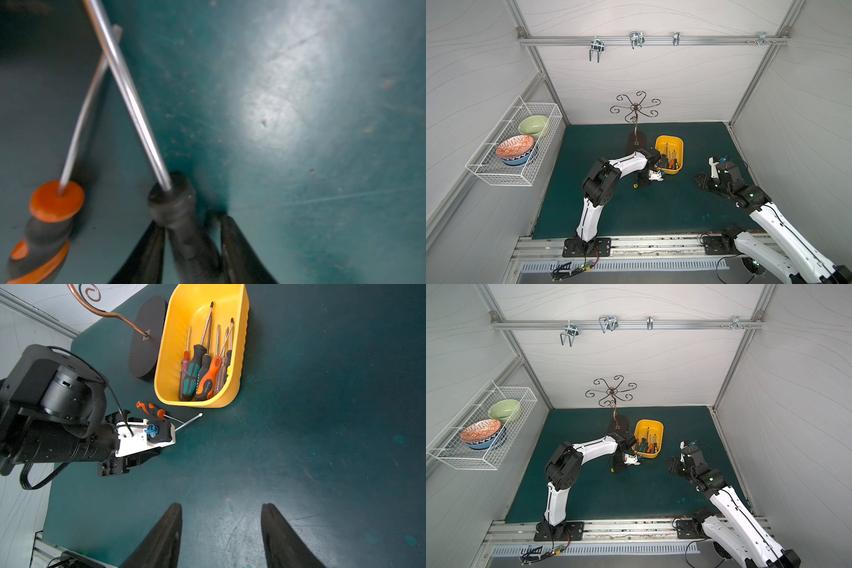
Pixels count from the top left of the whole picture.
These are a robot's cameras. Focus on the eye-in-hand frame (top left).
Question: To have my jaws aim straight at the black rubbery screwdriver located at (173, 194), which way in my camera view: up or down?
[A] up [B] down
Answer: A

Question: From the wrist camera, does the orange-handled screwdriver located at (45, 230) show up left or right of the gripper?
[A] right [B] left
Answer: B

Question: teleop check: sideways distance from claw to the black rubbery screwdriver located at (173, 194)?
Answer: left by 0.9 cm

